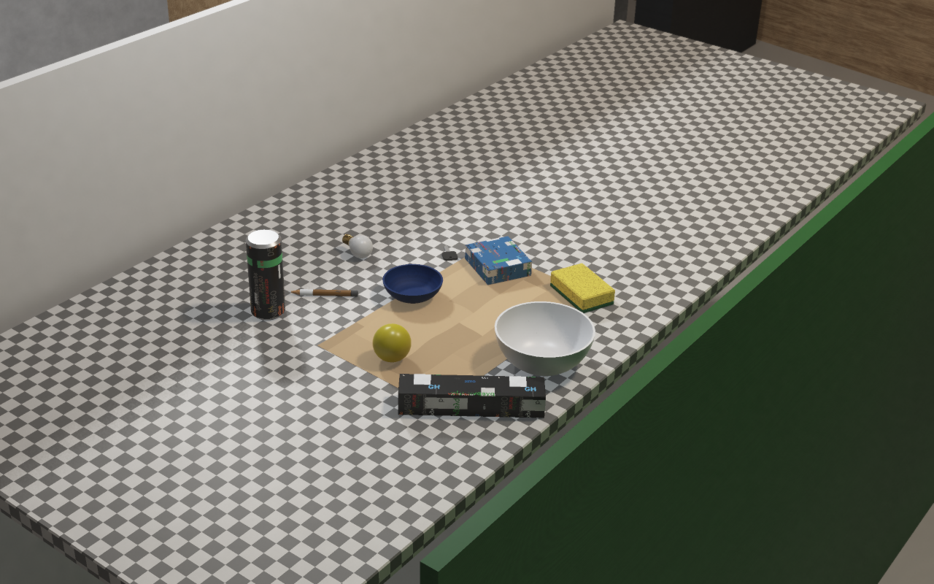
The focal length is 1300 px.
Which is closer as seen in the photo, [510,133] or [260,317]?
[260,317]

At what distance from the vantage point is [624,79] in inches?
111.38

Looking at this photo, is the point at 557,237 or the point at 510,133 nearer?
the point at 557,237

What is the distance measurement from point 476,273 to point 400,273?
13.0cm

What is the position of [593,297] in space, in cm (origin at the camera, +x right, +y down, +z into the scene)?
(19.7, 0.9, 202.1)

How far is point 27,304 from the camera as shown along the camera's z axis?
6.545ft

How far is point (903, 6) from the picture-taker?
200.46 inches

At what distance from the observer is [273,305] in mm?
1975

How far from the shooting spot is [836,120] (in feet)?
8.773

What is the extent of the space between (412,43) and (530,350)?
873 mm

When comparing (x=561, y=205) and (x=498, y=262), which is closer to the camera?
(x=498, y=262)

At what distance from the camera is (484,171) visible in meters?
2.436

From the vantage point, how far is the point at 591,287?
2.042 metres

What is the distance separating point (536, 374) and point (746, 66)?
1329 mm

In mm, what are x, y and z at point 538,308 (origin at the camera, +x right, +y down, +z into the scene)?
(107, 25, 1943)

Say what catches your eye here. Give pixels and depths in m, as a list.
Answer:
- pen (325, 293): 2.047 m
- box (498, 260): 2.105 m

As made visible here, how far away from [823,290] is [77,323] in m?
1.096

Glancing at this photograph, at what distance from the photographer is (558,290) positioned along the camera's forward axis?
81.67 inches
